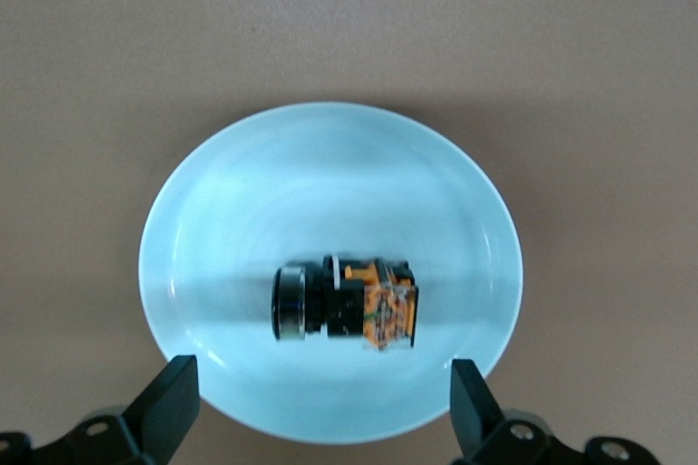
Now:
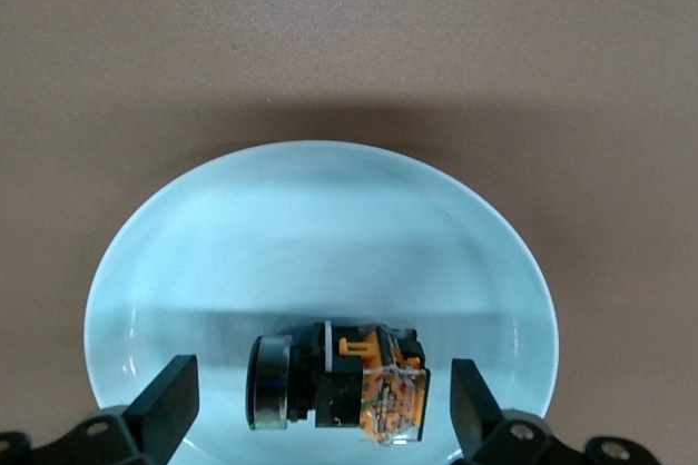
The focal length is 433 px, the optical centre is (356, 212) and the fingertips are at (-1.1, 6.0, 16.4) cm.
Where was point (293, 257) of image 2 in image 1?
[306, 203]
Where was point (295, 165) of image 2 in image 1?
[306, 125]
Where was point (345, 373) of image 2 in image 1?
[350, 289]
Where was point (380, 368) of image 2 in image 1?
[378, 286]
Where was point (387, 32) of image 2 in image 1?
[376, 15]
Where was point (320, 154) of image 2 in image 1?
[329, 114]
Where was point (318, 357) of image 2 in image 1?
[329, 278]
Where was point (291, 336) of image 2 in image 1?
[305, 267]
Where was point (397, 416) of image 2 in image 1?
[393, 326]
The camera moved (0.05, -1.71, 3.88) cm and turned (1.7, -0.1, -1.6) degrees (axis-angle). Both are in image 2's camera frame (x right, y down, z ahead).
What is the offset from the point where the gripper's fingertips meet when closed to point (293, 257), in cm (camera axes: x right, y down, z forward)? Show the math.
In image 1: (306, 203)
Lens distortion: small
With the camera's turn undone = (306, 203) rotated by (-1.7, 0.1, 1.6) degrees = (307, 214)
Shift in y = 214 - 257 = -43 px
Pixels from centre = 214 - 212 = 2 px
Depth = (focal length * move down - pixels from centre * move ahead) / shift = (433 * (-1.71) - 2 * 3.88) / (-43) = (-740.43 - 7.76) / (-43) = -748.19 / (-43) = 17.4 cm
Right of the camera = (x - centre x) * depth / focal length = (293 - 356) * 17.4 / 433 = -2.5 cm
Down from the camera = (y - centre y) * depth / focal length = (257 - 212) * 17.4 / 433 = 1.8 cm
From the fingertips = (right, down, depth) - fingertips = (-2.5, 1.8, 17.4) - (-1.1, 6.0, 16.4) = (-1.4, -4.2, 1.0) cm
If I closed now, would that point be between the fingertips? no
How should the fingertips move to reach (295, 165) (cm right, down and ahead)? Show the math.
In image 1: (306, 125)
Lens distortion: small
With the camera's turn undone = (306, 125) rotated by (-1.7, 0.1, 1.6) degrees = (309, 137)
Shift in y = 137 - 165 = -28 px
Pixels from centre = 137 - 212 = -75 px
Depth = (focal length * move down - pixels from centre * move ahead) / shift = (433 * (-1.71) - (-75) * 3.88) / (-28) = (-740.43 - (-291)) / (-28) = -449.43 / (-28) = 16.1 cm
Right of the camera = (x - centre x) * depth / focal length = (295 - 356) * 16.1 / 433 = -2.3 cm
Down from the camera = (y - centre y) * depth / focal length = (165 - 212) * 16.1 / 433 = -1.7 cm
From the fingertips = (right, down, depth) - fingertips = (-2.3, -1.7, 16.1) - (-1.1, 6.0, 16.4) = (-1.2, -7.7, -0.3) cm
If I closed now, would that point be between the fingertips? no
